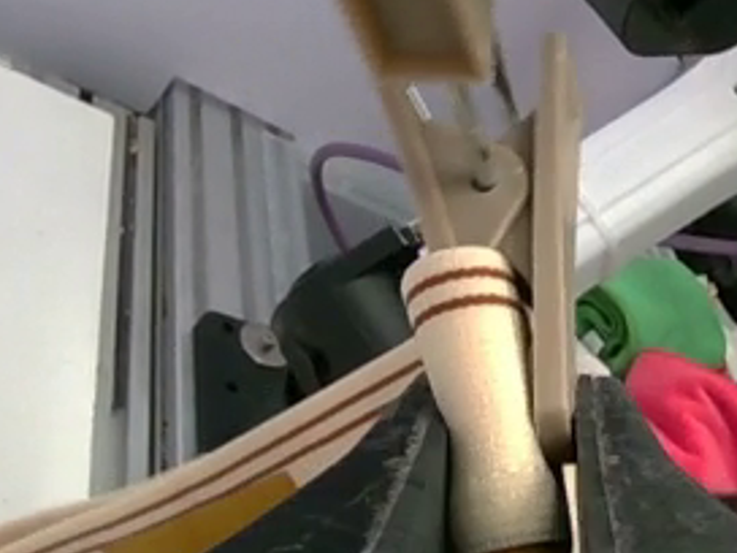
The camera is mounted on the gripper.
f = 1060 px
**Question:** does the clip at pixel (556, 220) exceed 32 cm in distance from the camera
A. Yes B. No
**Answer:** B.

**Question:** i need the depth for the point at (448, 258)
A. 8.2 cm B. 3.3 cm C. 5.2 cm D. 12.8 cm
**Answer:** D.

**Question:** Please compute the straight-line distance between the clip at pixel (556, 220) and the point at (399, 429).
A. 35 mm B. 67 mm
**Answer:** A.

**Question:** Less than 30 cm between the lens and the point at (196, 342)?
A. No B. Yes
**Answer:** A.

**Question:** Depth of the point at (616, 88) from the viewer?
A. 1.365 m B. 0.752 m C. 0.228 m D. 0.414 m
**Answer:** B.

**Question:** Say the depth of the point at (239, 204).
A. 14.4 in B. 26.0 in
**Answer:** B.

